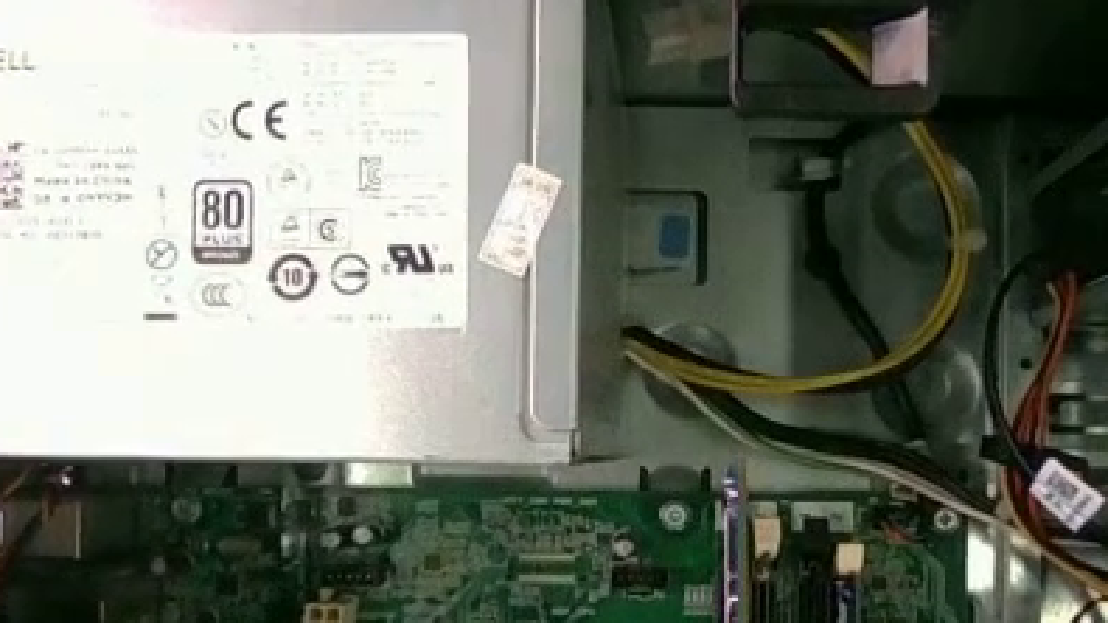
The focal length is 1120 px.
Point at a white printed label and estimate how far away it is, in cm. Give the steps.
Position in the image: (1058, 489)
Endpoints: (1038, 474), (1093, 518)
Size in the image = sqrt((1093 - 1038)^2 + (518 - 474)^2) = 70 px
Real size ≈ 1.4 cm
Depth = focal length * real size / size in the image = 1120 * 1.4 / 70 = 22.4 cm
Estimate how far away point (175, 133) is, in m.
0.158
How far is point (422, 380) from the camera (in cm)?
15.8
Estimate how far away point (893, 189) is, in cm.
31.0
